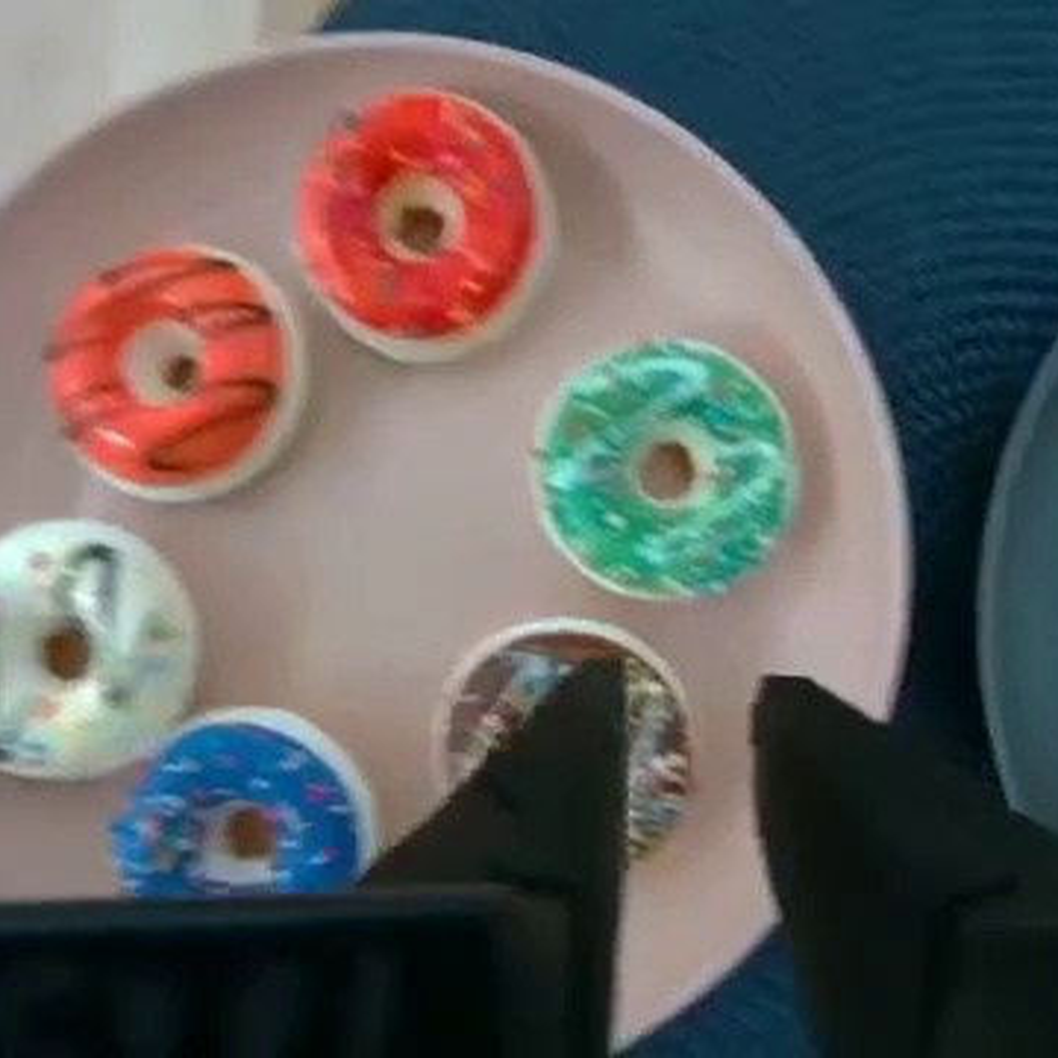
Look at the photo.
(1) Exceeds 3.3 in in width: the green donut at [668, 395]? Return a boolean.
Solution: false
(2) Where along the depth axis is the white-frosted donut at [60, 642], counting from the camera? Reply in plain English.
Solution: Approximately 6.9 in.
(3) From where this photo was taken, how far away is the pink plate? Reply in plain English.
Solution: The depth is 7.2 in.
